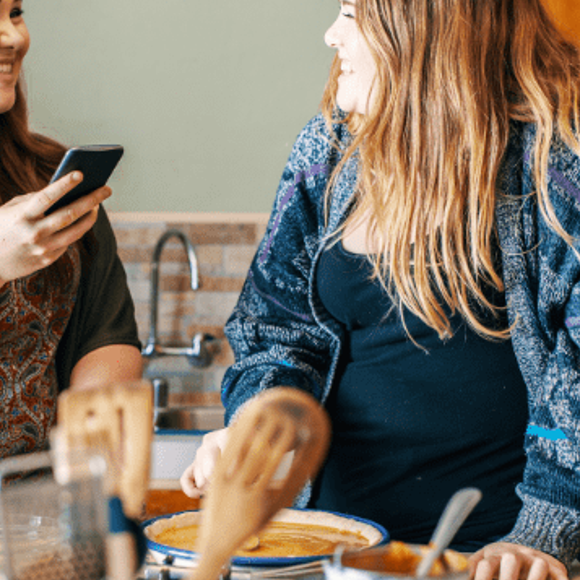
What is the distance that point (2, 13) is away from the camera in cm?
148

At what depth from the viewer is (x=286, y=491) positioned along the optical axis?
514 millimetres

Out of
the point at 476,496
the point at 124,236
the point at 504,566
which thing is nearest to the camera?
the point at 476,496

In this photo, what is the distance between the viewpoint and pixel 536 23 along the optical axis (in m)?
1.29

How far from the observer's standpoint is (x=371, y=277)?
4.28 ft

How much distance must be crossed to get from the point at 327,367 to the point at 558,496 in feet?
1.25

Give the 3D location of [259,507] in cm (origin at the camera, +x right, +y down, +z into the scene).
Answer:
(-2, 11, 51)

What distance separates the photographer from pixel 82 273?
4.86 ft

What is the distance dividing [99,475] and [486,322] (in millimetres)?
873

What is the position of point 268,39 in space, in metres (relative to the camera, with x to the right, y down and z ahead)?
(-0.06, -0.69, 2.84)

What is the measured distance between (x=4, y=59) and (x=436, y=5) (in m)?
0.63

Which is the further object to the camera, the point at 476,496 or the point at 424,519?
the point at 424,519

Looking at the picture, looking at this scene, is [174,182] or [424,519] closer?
[424,519]

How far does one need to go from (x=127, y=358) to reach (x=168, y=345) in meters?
1.25

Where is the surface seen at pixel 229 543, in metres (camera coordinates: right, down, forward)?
(-0.03, 0.13, 0.50)

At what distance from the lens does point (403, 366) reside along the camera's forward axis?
132cm

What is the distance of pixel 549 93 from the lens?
1.25 m

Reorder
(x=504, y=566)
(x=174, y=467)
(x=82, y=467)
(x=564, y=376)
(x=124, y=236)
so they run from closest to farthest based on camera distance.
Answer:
(x=82, y=467) < (x=504, y=566) < (x=564, y=376) < (x=174, y=467) < (x=124, y=236)

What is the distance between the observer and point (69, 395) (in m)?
0.51

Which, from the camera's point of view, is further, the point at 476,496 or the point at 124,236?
the point at 124,236

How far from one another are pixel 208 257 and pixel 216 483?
89.5 inches

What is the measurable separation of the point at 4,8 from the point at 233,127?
1.38 meters

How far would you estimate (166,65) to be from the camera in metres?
2.83
